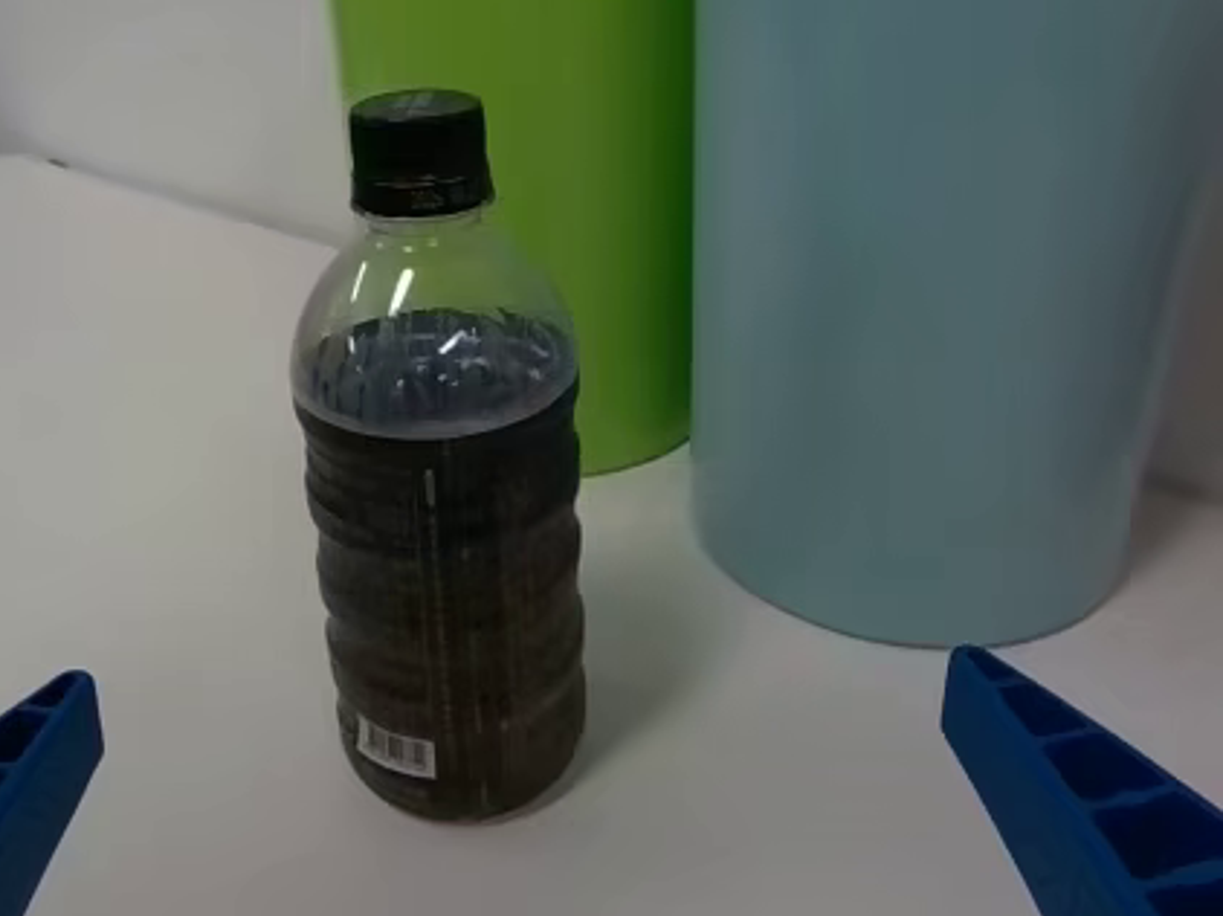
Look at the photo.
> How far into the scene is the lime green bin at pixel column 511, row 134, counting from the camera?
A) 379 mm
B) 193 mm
A
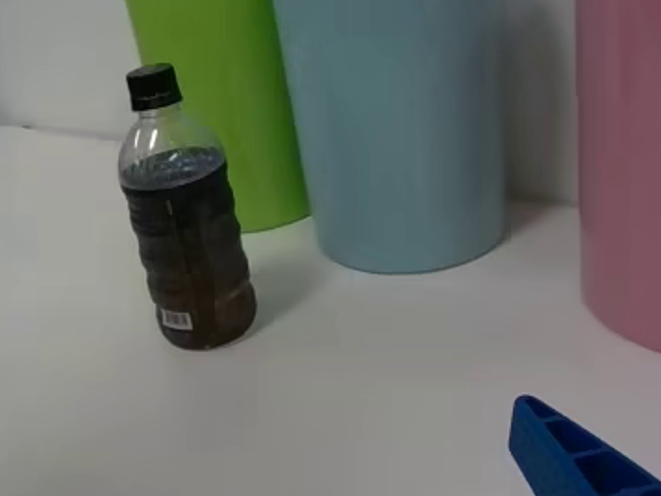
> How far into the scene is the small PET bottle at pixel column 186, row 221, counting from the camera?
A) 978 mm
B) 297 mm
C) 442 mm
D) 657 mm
C
